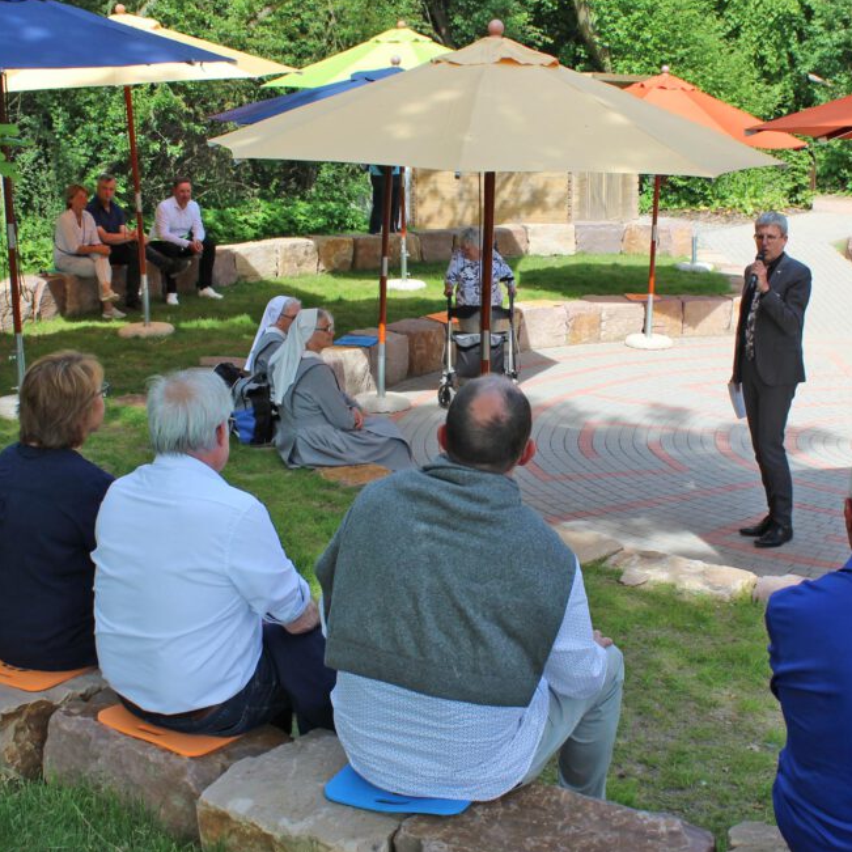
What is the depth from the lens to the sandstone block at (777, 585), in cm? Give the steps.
Edges: (754, 599), (796, 574)
True span across the line of sight: about 22.1 cm
Span in the image = sqrt((796 - 754)^2 + (599 - 574)^2) = 49 px
Focal length: about 1190 px
Distance from the camera = focal length * true span / span in the image = 1190 * 22.1 / 49 = 536.7 cm
